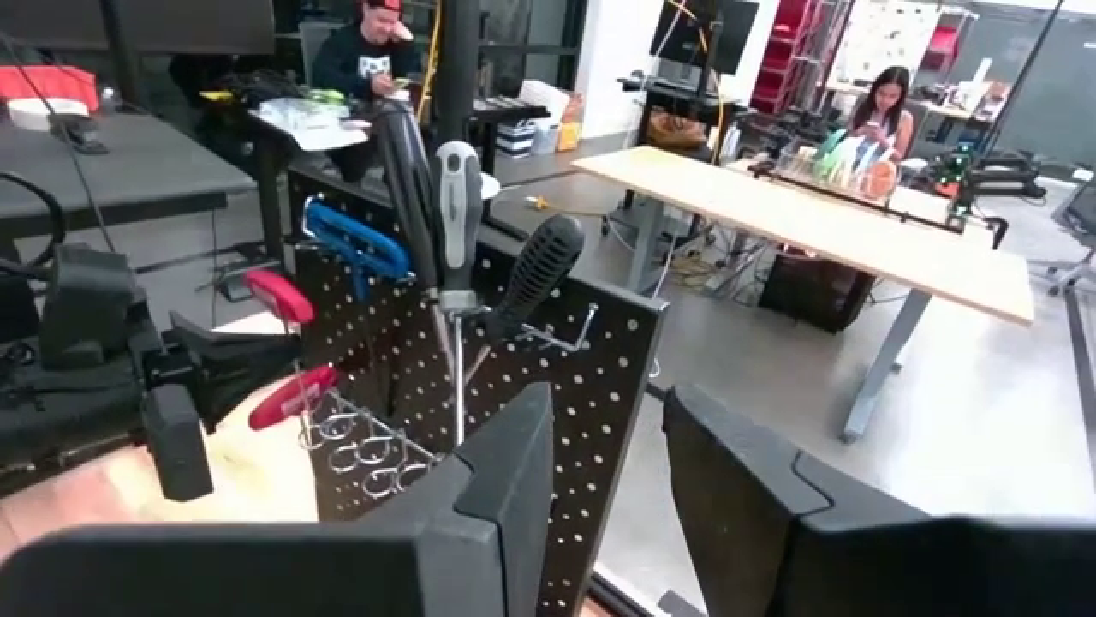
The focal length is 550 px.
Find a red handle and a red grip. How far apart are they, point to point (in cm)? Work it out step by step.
Red handle: pixel (286, 403), depth ≈ 43.0 cm
Red grip: pixel (276, 292), depth ≈ 35.8 cm
Difference across the image ≈ 9.0 cm
Depth difference = 43.0 - 35.8 = 7.2 cm
Total distance = sqrt(difference across the image^2 + depth difference^2) = sqrt(9.0^2 + 7.2^2) = 11.5 cm
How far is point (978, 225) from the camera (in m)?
2.574
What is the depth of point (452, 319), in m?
0.336
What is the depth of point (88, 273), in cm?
28.5
